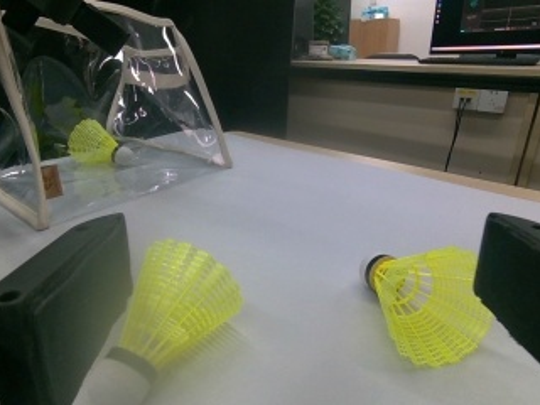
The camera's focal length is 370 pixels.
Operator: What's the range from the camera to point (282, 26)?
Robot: About 45.5 inches from the camera.
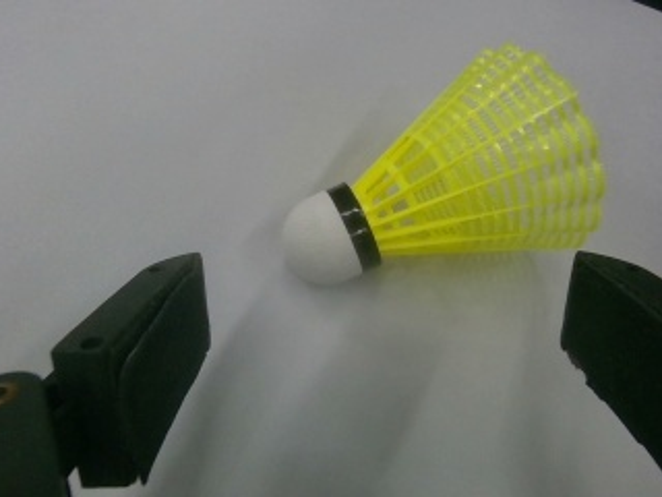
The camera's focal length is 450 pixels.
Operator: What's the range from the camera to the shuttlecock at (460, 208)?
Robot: About 4.7 inches from the camera.
